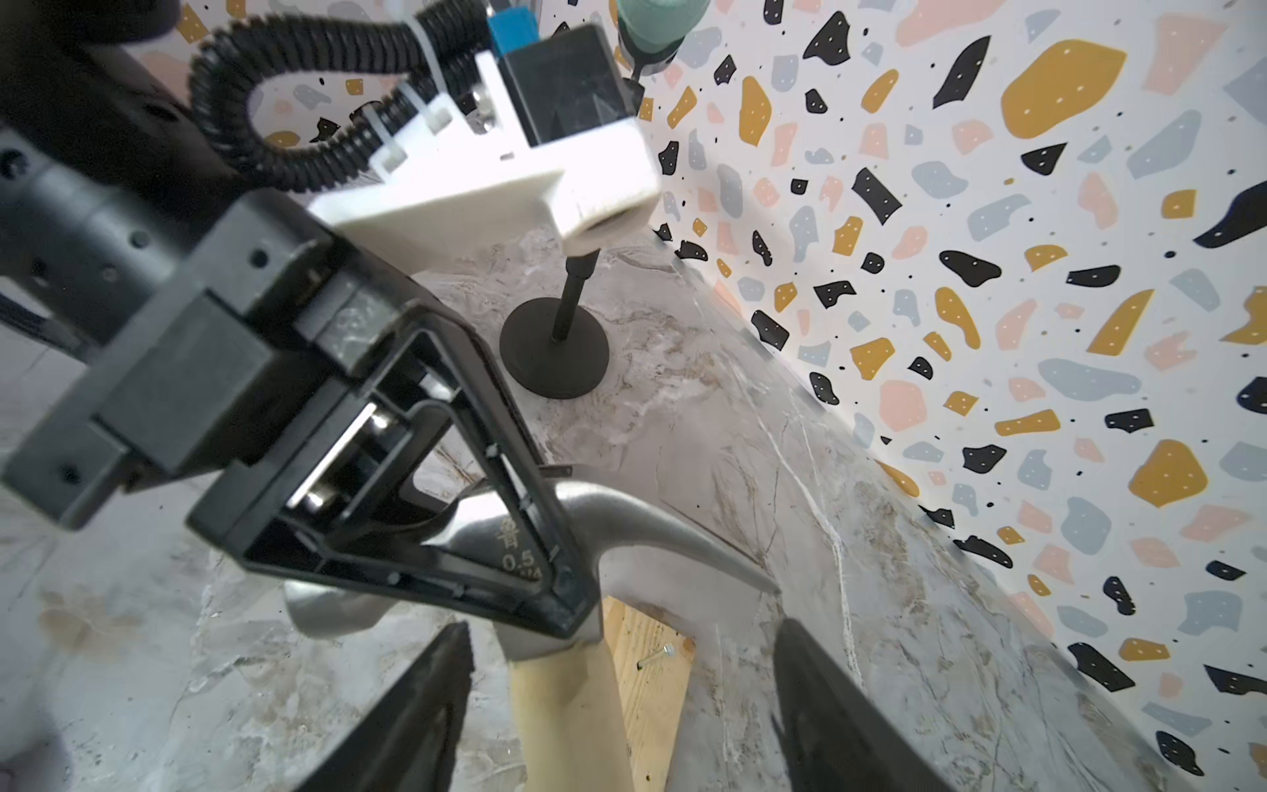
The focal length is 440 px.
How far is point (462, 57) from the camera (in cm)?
11.9
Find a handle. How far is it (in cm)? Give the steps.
Location: (565, 694)
Edge pixels: (519, 732), (621, 715)
Size in the image = sqrt((621 - 519)^2 + (732 - 715)^2) = 103 px
Actual size ≈ 3.0 cm
Depth = focal length * actual size / size in the image = 440 * 3.0 / 103 = 12.8 cm
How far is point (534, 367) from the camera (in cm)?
43.5
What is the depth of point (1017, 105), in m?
0.355
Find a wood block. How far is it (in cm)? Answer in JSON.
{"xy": [653, 688], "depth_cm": 30.7}
